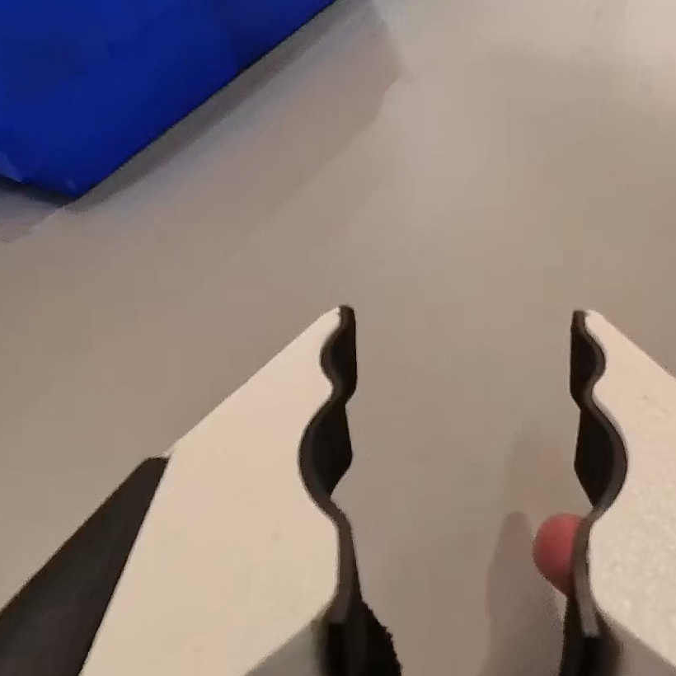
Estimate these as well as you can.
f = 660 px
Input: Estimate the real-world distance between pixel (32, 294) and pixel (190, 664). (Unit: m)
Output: Approximately 0.312 metres.
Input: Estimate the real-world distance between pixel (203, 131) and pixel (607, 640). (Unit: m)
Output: Approximately 0.393 metres.
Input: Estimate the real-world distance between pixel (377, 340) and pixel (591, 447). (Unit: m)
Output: Approximately 0.161 metres.
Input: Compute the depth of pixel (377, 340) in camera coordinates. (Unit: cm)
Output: 25.6 centimetres from the camera.
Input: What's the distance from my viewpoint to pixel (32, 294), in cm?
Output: Pixel (32, 294) sits about 35.1 centimetres away.
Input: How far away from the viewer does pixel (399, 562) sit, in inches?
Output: About 7.6 inches.
